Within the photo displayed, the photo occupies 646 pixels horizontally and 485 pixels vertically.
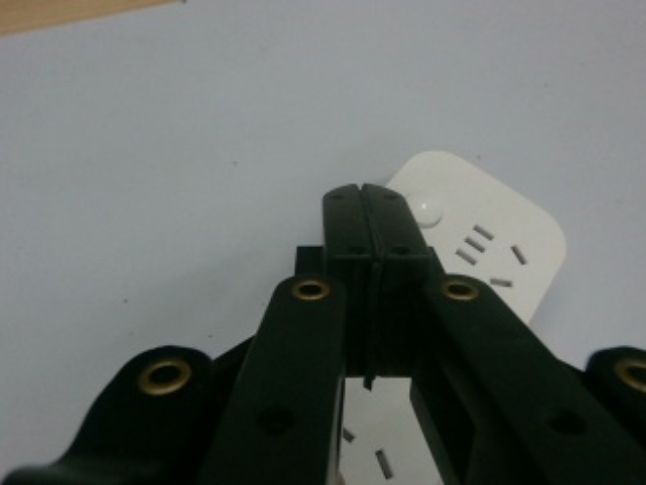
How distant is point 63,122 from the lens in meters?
0.21

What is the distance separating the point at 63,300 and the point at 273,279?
81 mm

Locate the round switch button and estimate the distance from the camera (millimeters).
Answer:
(426,211), 161 millimeters

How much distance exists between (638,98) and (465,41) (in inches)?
4.05

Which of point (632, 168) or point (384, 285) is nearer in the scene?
point (384, 285)

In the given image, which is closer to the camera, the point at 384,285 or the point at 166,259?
the point at 384,285

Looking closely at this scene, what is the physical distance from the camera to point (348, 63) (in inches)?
9.56

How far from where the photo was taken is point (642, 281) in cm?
18.8

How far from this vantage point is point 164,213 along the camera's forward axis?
19.0 centimetres

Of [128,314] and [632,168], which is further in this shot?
[632,168]

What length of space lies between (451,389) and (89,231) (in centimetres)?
16.7

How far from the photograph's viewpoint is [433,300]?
76mm

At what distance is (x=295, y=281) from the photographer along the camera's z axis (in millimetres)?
82

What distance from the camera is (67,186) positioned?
194mm

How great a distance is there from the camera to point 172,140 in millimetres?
209

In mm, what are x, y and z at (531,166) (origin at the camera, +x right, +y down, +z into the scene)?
(104, -38, 215)

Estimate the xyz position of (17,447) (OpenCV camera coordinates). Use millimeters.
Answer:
(-100, 67, 144)

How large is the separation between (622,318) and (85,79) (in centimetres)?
27.6
